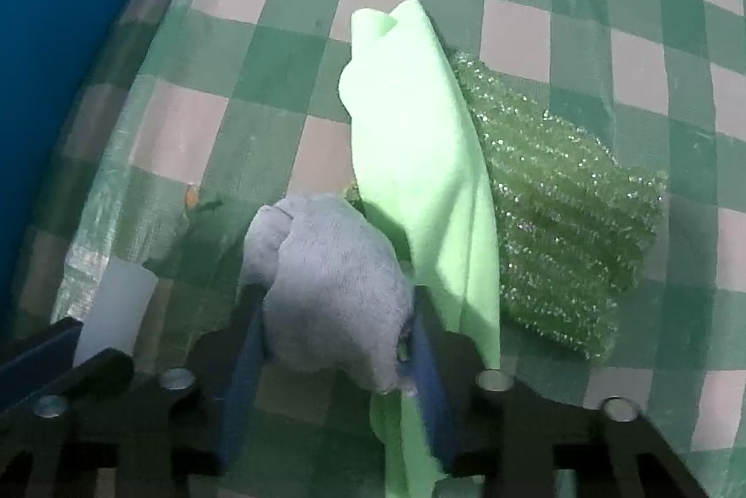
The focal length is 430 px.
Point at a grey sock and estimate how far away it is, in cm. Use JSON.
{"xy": [339, 291], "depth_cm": 10.6}
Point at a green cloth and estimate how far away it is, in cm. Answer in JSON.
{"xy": [417, 152], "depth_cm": 12.7}
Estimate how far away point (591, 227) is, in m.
0.131
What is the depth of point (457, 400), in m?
0.074
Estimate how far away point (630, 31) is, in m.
0.152
